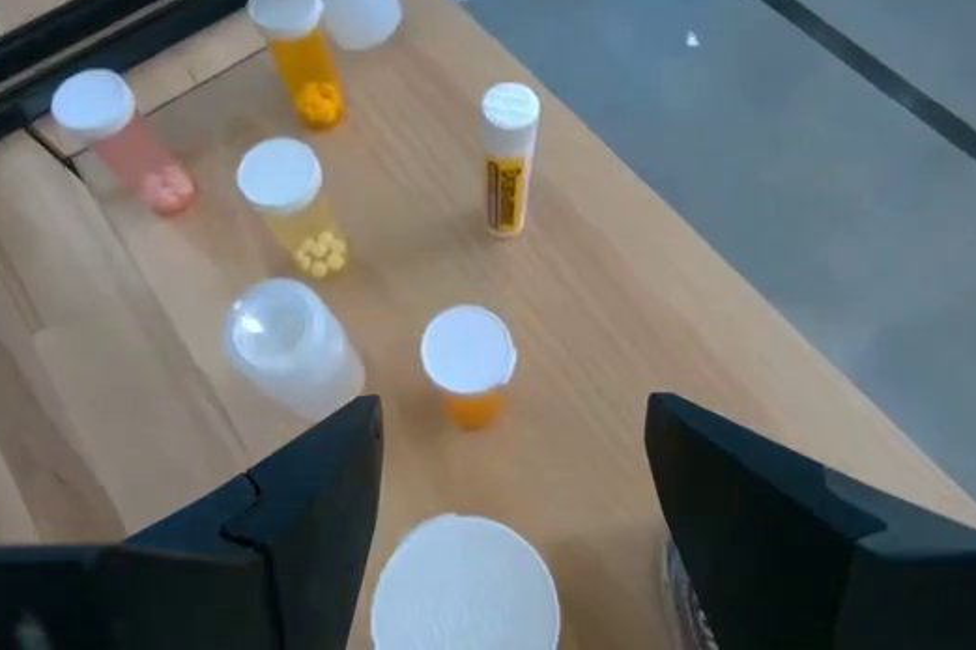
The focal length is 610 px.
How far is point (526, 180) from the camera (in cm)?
21.9
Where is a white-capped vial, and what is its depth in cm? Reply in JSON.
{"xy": [511, 107], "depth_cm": 19.0}
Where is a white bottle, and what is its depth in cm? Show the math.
Location: (290, 350)
Edges: (258, 386), (331, 314)
Size in pixels = √((331 − 258)² + (386 − 314)²) = 103 px
Real size ≈ 3.2 cm
Depth = focal length × real size ÷ size in pixels = 610 × 3.2 ÷ 103 = 19.0 cm
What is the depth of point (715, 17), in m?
1.61
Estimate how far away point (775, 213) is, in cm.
138.8
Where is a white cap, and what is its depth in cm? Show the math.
Location: (281, 167)
Edges: (238, 176), (320, 176)
Size in pixels = 320 − 238 = 82 px
Real size ≈ 2.6 cm
Depth = focal length × real size ÷ size in pixels = 610 × 2.6 ÷ 82 = 19.3 cm
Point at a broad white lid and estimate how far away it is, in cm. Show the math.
Location: (468, 352)
Edges: (422, 364), (509, 335)
Size in pixels = √((509 − 422)² + (364 − 335)²) = 92 px
Real size ≈ 2.6 cm
Depth = focal length × real size ÷ size in pixels = 610 × 2.6 ÷ 92 = 17.2 cm
